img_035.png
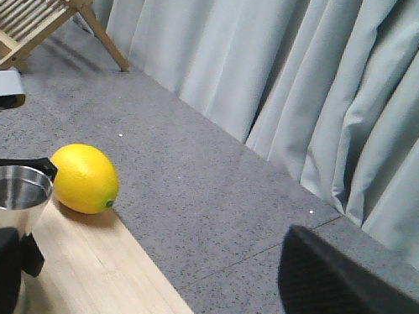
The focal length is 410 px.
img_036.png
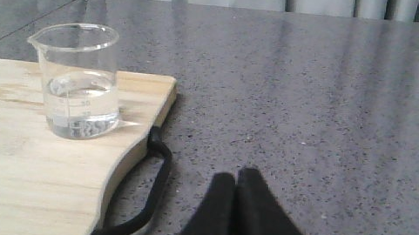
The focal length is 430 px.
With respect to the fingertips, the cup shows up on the left side of the frame.
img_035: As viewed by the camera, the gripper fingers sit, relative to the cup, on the right.
